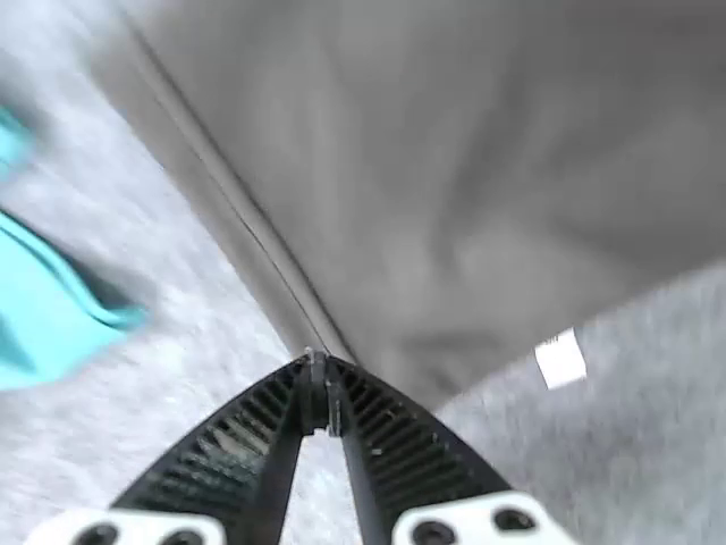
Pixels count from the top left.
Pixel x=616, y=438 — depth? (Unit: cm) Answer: Looks like 21.9 cm.
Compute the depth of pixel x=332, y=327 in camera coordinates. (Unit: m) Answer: About 0.216 m.
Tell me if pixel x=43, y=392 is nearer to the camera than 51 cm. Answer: yes
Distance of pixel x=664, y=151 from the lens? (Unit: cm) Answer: I'd estimate 18.6 cm.
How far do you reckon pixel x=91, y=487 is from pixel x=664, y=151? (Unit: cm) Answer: I'd say 27.5 cm.
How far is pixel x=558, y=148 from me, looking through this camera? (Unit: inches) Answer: The camera is 7.4 in from pixel x=558, y=148.
